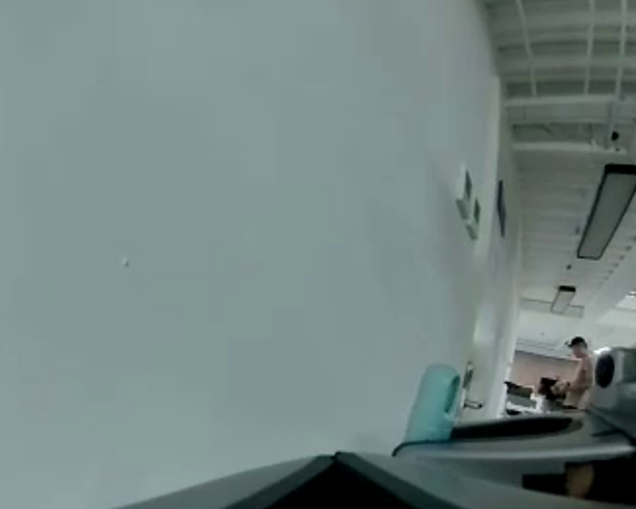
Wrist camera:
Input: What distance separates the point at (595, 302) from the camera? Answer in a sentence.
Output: The camera is separated from the point at (595, 302) by 3.655 m.
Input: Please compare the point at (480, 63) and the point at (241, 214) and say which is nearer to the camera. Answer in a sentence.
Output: In this photo, of the point at (480, 63) and the point at (241, 214), the one closer to the camera is the point at (241, 214).
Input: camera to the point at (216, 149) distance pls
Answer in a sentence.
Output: From the lens, the point at (216, 149) is about 0.168 m away.
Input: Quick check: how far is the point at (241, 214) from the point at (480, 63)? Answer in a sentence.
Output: Taking depth into account, the point at (241, 214) and the point at (480, 63) are 1.001 m apart.
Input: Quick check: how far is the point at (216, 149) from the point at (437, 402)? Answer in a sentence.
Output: The point at (437, 402) lies at a distance from the point at (216, 149) of about 0.184 m.
